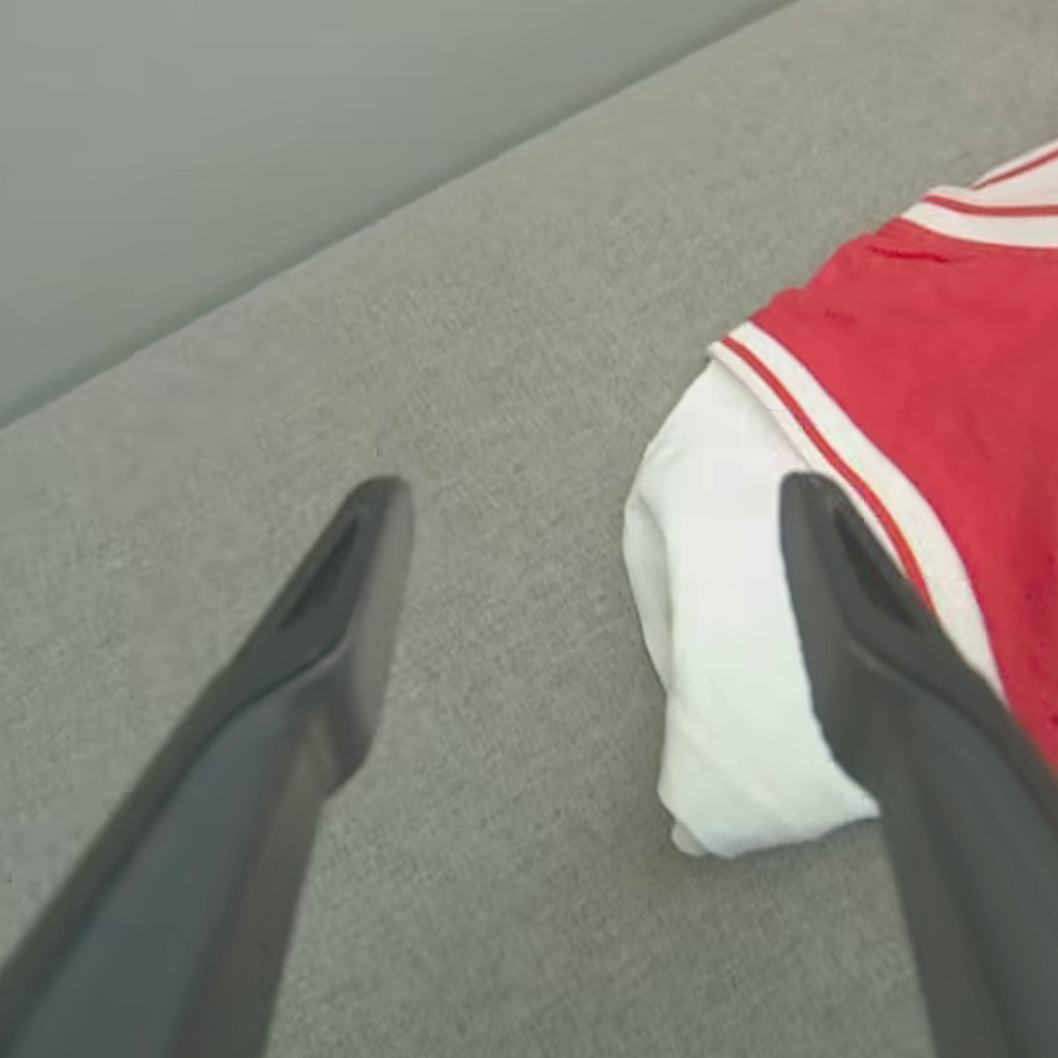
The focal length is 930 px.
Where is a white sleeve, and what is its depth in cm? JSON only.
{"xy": [758, 792], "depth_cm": 20.6}
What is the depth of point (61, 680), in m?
0.269
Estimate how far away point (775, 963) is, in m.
0.209
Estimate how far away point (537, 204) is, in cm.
34.6
